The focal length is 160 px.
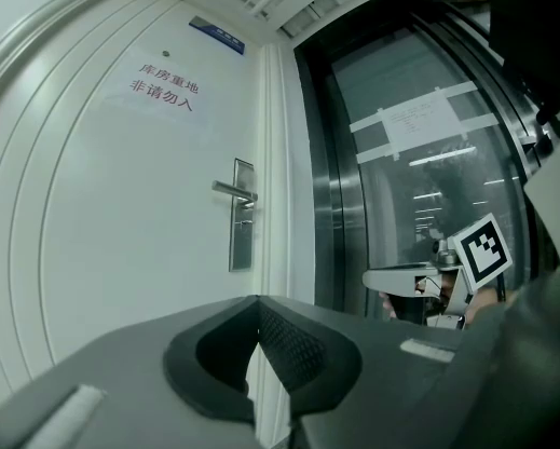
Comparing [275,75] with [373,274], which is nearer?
[373,274]

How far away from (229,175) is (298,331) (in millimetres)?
442

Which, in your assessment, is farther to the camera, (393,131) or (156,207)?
(393,131)

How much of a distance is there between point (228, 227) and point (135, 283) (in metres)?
0.26

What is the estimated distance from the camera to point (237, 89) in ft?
1.60

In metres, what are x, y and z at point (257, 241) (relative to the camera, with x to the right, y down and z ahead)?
(-0.066, 0.050, 0.475)

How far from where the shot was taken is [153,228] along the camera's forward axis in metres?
0.29

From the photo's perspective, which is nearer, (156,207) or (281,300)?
(281,300)

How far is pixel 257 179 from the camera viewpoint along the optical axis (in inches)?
20.01

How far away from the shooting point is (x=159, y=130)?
297 mm

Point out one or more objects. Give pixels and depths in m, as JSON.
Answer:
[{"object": "lock plate", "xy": [243, 215], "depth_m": 0.453}]

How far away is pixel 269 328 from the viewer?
9.2 cm

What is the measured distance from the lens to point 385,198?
0.63 metres

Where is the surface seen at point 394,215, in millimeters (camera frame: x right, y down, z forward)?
(467, -34, 605)

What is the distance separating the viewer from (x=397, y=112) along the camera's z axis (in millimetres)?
590

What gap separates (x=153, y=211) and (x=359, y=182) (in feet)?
2.55

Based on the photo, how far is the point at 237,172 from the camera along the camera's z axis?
0.46m

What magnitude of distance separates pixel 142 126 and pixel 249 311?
45.0 cm
